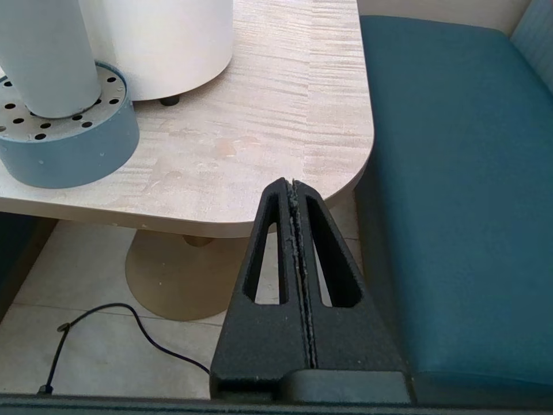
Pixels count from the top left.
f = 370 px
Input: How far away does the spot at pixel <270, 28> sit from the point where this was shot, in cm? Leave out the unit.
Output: 50.1
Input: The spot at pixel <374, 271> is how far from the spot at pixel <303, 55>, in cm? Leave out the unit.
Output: 48.7
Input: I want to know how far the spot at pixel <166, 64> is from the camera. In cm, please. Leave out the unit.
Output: 33.5
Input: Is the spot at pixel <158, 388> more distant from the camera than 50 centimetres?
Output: Yes.
